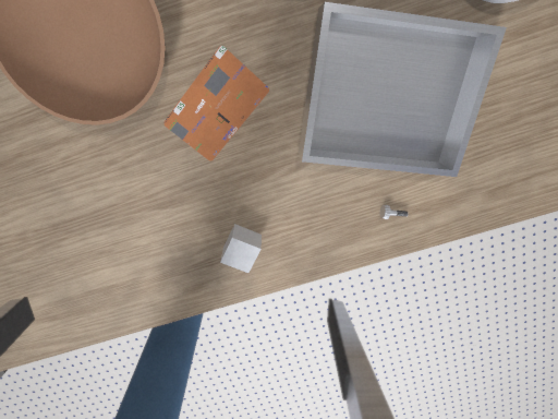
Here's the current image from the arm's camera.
Along the viewing direction, how far away is the block at (241, 248)? (Unit: centimeters)
About 32.4 centimetres
Check whether the distance from the camera to the card at (216, 104) exceeds 20 centimetres. Yes or no?
Yes
Need to know if the spot at pixel (330, 373) is further from the camera than the bowl at (83, 56). Yes or no?
Yes
From this vantage point, how far off is the bolt at (387, 211)? (Unit: centimeters)
About 33.4 centimetres
Note to self: check how much farther the spot at pixel (23, 396) is from the camera than the spot at pixel (101, 82). (Unit: centimeters)
About 100.7 centimetres
